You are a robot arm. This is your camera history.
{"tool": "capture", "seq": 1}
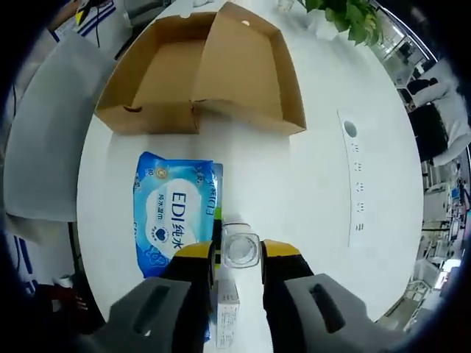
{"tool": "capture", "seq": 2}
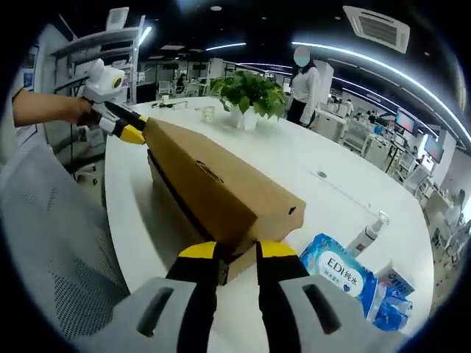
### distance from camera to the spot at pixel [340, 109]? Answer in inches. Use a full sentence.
The distance from the camera to the spot at pixel [340, 109] is 156.9 in.

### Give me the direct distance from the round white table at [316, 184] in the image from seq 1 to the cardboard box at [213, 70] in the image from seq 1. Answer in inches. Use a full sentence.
The direct distance between the round white table at [316, 184] in the image from seq 1 and the cardboard box at [213, 70] in the image from seq 1 works out to 9.3 in.

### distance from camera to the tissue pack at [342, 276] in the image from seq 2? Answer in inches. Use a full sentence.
The z-distance from the camera to the tissue pack at [342, 276] in the image from seq 2 is 6.4 in.

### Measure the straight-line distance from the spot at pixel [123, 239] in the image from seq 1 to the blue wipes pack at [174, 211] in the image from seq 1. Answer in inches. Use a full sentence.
The estimated distance from the blue wipes pack at [174, 211] in the image from seq 1 to the spot at pixel [123, 239] in the image from seq 1 is 5.1 in.

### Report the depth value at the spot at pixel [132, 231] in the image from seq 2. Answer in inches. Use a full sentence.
From where the picture was taken, the spot at pixel [132, 231] in the image from seq 2 is about 8.8 in away.

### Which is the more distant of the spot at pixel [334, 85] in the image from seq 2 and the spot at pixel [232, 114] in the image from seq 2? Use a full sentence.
Of the pair the spot at pixel [334, 85] in the image from seq 2 and the spot at pixel [232, 114] in the image from seq 2, the one farther out is the spot at pixel [334, 85] in the image from seq 2.

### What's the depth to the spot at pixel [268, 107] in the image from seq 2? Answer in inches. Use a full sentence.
Relative to the camera, the spot at pixel [268, 107] in the image from seq 2 sits at a depth of 26.1 in.

